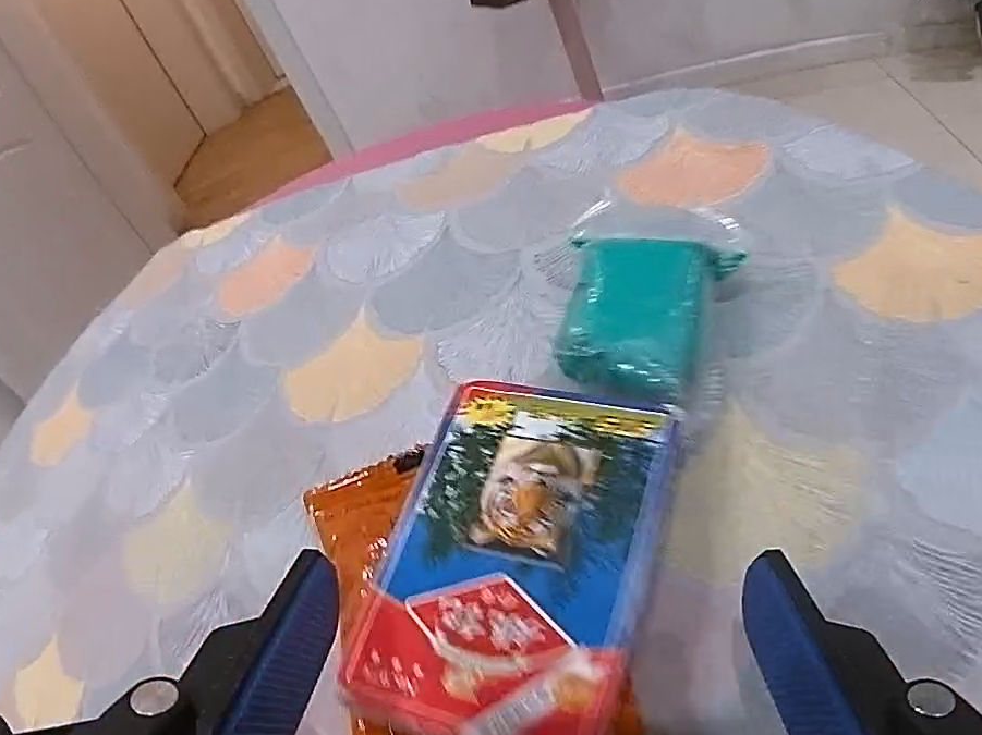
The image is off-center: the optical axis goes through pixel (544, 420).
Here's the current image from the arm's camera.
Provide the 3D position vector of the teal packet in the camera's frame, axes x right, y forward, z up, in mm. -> (23, 176, 23)
